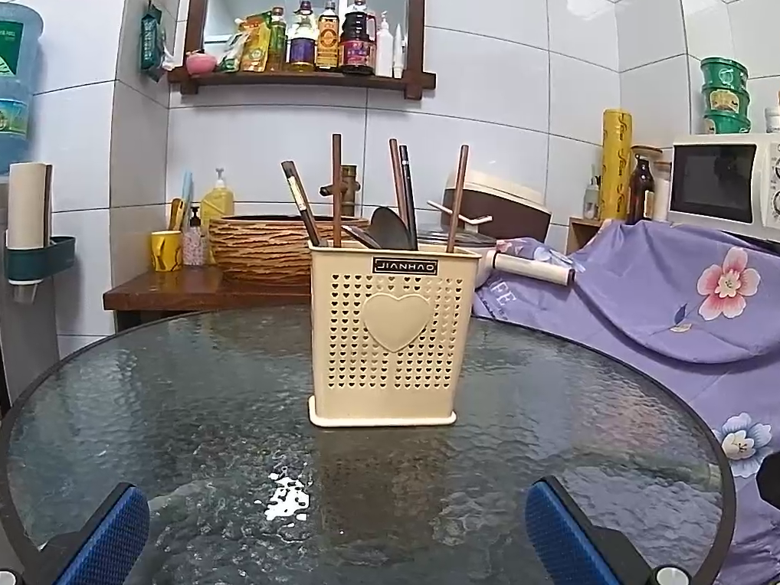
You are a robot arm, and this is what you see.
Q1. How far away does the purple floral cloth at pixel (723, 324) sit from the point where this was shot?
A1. ~0.672 metres

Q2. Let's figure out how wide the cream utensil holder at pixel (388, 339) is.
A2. ~0.130 metres

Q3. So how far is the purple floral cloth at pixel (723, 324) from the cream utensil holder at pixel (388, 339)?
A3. ~0.749 metres

